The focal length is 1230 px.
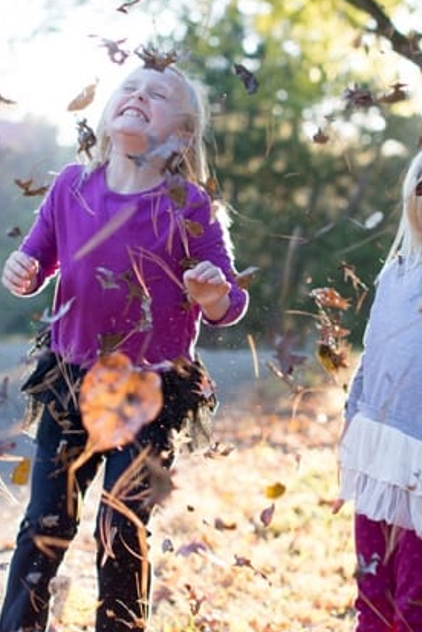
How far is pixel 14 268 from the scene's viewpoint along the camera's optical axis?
10.9 ft

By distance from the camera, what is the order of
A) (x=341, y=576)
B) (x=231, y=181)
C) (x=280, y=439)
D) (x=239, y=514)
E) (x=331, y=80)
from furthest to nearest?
(x=231, y=181), (x=331, y=80), (x=280, y=439), (x=239, y=514), (x=341, y=576)

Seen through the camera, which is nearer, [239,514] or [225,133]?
[239,514]

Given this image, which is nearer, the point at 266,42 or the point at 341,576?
the point at 341,576

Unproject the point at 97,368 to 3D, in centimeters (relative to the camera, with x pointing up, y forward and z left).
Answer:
(-12, 288, 26)

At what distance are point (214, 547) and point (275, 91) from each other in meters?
9.99

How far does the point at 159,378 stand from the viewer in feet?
10.2

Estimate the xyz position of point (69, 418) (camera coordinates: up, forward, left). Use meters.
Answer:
(-0.26, 3.27, 0.37)

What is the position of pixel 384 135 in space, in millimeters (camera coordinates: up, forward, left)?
(2064, 13931, -1986)

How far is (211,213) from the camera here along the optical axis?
3242mm

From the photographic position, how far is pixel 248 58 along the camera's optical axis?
13399mm

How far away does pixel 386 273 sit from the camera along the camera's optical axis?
10.9 feet

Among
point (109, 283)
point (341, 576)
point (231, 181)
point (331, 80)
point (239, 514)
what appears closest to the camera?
point (109, 283)

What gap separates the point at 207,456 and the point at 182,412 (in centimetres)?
13

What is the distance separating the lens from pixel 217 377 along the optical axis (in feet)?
14.0

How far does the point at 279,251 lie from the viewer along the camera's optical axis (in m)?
14.3

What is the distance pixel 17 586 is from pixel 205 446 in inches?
23.3

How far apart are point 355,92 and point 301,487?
4212 millimetres

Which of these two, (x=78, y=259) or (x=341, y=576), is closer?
(x=78, y=259)

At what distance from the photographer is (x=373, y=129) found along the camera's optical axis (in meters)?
14.3

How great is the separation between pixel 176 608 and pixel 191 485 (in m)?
2.58

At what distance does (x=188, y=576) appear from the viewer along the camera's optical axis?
4929 millimetres

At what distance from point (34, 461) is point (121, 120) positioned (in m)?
0.94
